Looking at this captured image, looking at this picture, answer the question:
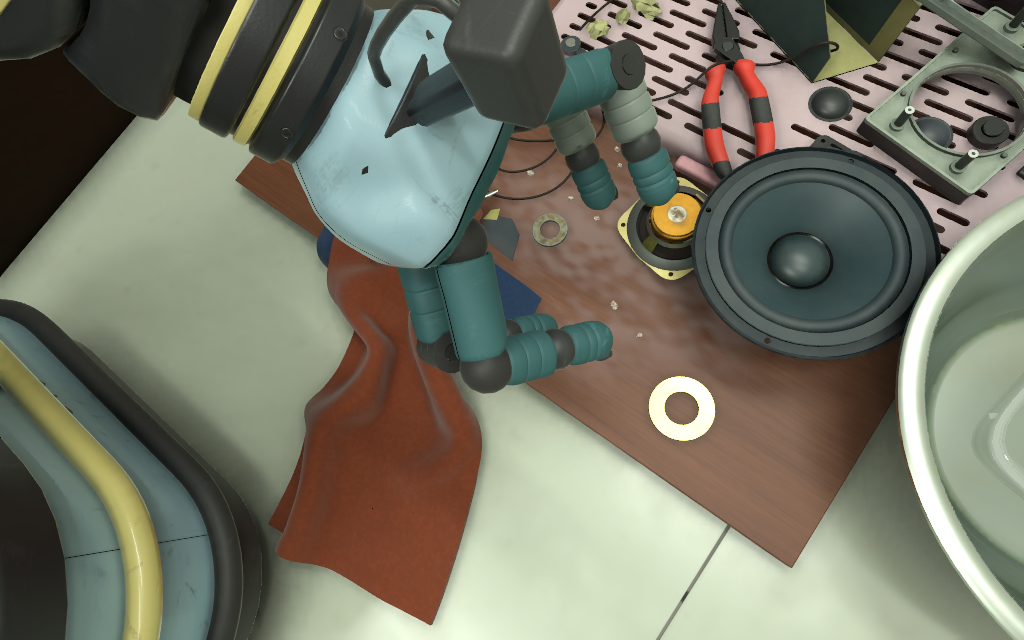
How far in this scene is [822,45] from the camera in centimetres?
43.4

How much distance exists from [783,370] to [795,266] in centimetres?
8.3

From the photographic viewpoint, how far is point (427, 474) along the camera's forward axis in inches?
17.66

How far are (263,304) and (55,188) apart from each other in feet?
1.00

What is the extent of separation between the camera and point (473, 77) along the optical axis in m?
0.11

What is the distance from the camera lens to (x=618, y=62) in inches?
7.75

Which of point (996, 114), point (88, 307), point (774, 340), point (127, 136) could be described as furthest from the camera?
point (127, 136)

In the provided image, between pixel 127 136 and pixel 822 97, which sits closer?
pixel 822 97

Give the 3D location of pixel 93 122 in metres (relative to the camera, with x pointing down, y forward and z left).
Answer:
(-0.219, 0.601, 0.465)

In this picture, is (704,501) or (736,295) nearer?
(736,295)

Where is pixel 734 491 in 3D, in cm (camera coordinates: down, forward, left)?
(12.7, 40.0, -16.4)

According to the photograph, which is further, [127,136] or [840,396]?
[127,136]

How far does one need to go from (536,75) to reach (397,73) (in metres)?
0.06

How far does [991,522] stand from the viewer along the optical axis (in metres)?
0.38

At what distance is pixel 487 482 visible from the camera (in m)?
0.45

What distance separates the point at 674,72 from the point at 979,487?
39.8cm

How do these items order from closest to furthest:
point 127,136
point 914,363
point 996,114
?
point 914,363
point 996,114
point 127,136

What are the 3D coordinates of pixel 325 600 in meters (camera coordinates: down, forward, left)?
(0.233, 0.450, 0.155)

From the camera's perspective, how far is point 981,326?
40.8 centimetres

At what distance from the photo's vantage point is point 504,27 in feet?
0.34

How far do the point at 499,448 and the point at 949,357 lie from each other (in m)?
0.35

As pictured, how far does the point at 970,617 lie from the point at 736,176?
341 mm

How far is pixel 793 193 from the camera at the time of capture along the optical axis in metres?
0.39
